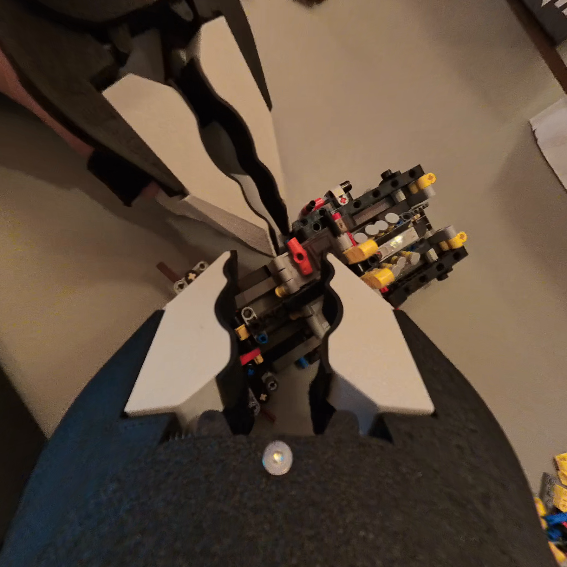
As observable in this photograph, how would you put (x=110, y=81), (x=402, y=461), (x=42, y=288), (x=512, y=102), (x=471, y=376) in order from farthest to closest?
1. (x=512, y=102)
2. (x=471, y=376)
3. (x=42, y=288)
4. (x=110, y=81)
5. (x=402, y=461)

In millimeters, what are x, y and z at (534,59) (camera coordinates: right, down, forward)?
(236, -211, 241)

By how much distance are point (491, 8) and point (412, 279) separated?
28.7cm

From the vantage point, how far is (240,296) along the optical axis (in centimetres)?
16.3

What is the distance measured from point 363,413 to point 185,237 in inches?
5.99

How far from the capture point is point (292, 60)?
199 millimetres

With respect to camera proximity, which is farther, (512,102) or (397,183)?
(512,102)

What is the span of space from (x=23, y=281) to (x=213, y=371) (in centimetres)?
16.3

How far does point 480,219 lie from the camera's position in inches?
8.41

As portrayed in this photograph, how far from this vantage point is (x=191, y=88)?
112 millimetres

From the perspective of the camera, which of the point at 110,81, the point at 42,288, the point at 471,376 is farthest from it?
the point at 471,376

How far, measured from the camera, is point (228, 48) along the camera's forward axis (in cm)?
11.0

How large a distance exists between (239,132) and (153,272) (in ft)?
0.335

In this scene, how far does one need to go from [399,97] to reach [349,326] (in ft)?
0.737

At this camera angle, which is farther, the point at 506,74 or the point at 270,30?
the point at 506,74

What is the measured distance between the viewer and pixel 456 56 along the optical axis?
0.741 ft

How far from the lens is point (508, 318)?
209mm

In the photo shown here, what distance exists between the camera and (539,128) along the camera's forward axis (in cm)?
22.7

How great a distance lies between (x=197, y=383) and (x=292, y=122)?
0.198 m

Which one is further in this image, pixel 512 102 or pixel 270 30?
pixel 512 102

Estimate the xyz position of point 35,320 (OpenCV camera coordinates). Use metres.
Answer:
(-0.149, 0.022, 0.153)

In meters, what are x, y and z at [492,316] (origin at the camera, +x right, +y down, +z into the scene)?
(0.167, 0.026, 0.206)

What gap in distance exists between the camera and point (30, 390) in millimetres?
149
